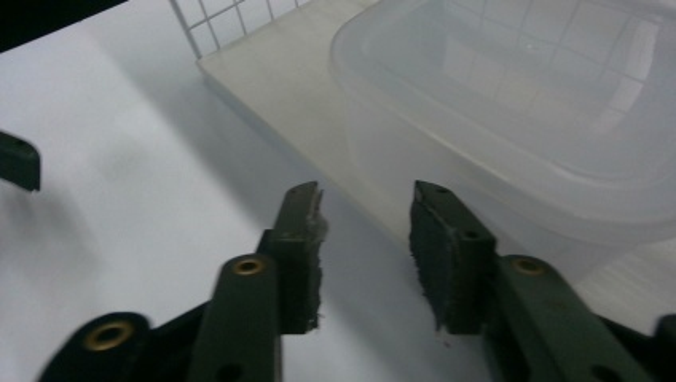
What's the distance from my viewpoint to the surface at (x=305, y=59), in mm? 236
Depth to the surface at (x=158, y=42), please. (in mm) 291
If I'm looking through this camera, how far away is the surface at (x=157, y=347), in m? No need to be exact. 0.06
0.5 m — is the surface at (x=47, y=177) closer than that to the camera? yes
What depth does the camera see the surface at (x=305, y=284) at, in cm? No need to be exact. 8
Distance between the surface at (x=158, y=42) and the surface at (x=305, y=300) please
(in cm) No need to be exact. 30
